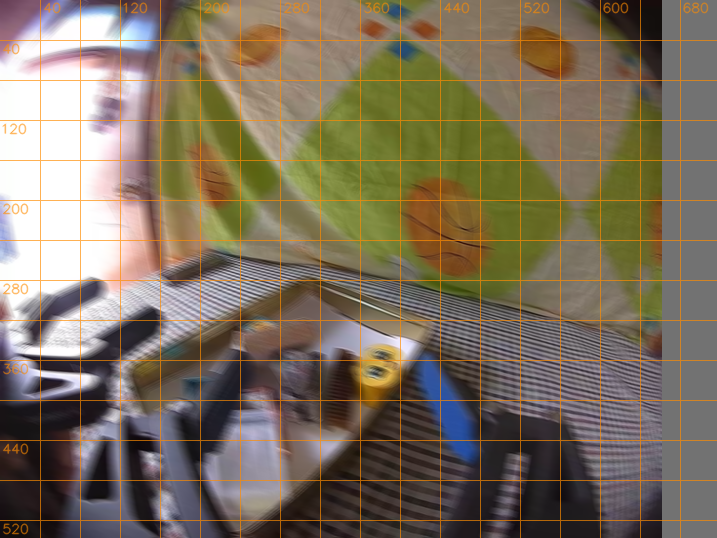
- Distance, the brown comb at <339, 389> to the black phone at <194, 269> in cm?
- About 44 cm apart.
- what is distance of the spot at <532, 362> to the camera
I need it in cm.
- It's about 26 cm away.
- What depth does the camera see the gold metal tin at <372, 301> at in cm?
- I'd estimate 32 cm.
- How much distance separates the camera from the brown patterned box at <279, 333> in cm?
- Its depth is about 23 cm.
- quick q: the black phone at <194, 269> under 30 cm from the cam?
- nope
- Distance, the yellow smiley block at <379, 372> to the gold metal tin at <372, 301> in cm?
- Around 12 cm.
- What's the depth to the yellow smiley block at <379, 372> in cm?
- Roughly 22 cm.
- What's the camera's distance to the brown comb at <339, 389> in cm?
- Estimated at 22 cm.
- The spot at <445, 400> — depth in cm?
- 8 cm, roughly.
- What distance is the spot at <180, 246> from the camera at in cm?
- That's 64 cm.
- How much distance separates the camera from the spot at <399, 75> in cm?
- 29 cm, roughly.
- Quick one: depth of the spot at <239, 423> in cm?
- Somewhere near 19 cm.
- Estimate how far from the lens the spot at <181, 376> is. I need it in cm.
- Approximately 23 cm.
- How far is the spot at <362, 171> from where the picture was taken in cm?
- Depth: 39 cm.
